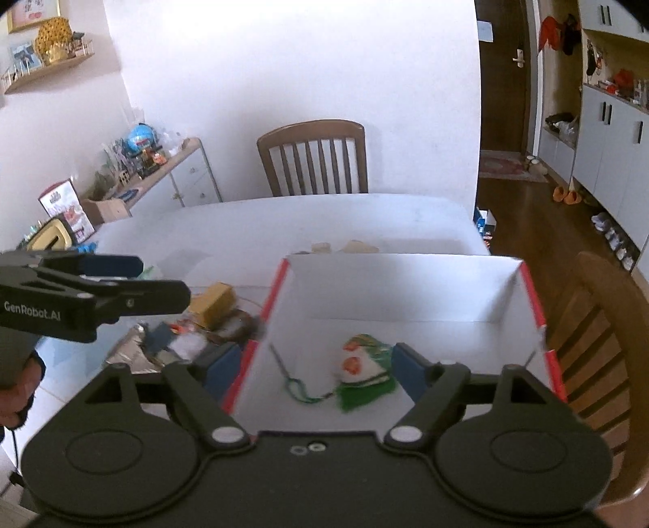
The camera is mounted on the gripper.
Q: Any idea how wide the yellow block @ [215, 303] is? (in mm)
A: 49 millimeters.
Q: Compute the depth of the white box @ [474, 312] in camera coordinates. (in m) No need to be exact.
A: 0.35 meters.
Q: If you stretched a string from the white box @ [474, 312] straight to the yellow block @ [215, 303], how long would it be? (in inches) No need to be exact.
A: 14 inches.
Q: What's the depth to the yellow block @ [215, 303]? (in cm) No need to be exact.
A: 43 centimeters.
